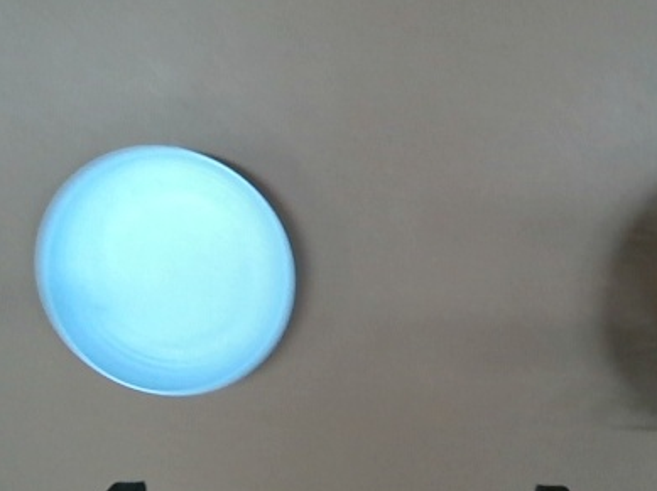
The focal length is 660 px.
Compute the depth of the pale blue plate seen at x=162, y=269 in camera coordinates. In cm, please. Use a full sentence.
The estimated depth of the pale blue plate seen at x=162, y=269 from the camera is 54.4 centimeters.
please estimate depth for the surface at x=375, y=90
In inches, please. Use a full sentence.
The surface at x=375, y=90 appears at a camera distance of 20.4 inches.
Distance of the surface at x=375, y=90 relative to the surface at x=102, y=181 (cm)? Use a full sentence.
In the real scene, the surface at x=102, y=181 and the surface at x=375, y=90 are separated by 22.5 centimeters, point to point.
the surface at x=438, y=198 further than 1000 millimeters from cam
No
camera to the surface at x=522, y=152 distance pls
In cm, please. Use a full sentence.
The z-distance from the camera to the surface at x=522, y=152 is 51.8 centimeters.
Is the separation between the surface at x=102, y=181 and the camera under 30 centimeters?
No
